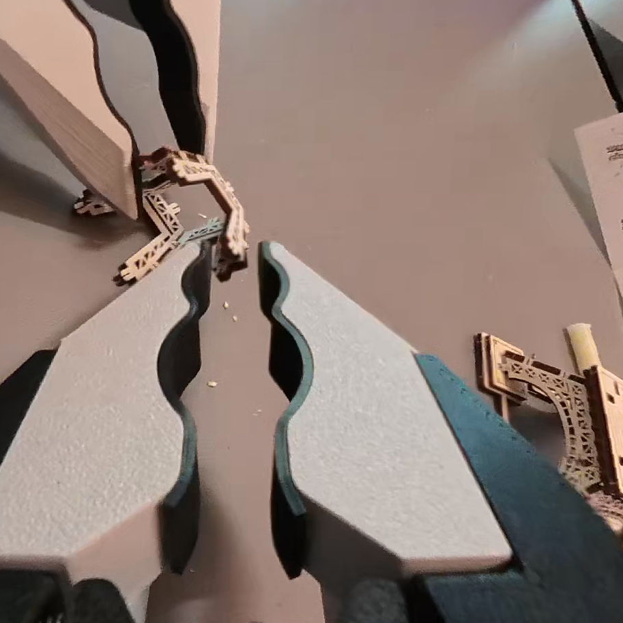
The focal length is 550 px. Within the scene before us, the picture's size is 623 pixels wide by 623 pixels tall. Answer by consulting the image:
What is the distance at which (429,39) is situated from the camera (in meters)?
0.326

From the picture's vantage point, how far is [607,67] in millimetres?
515

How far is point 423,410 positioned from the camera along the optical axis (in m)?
0.087

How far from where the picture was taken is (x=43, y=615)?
0.189ft

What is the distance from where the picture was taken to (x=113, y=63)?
17.6cm

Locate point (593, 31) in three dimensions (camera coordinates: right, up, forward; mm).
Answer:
(245, 253, 526)

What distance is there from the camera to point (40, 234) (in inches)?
5.54

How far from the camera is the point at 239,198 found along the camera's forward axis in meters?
0.192

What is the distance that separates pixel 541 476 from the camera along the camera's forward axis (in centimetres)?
7.9

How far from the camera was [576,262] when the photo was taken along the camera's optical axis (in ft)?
1.106
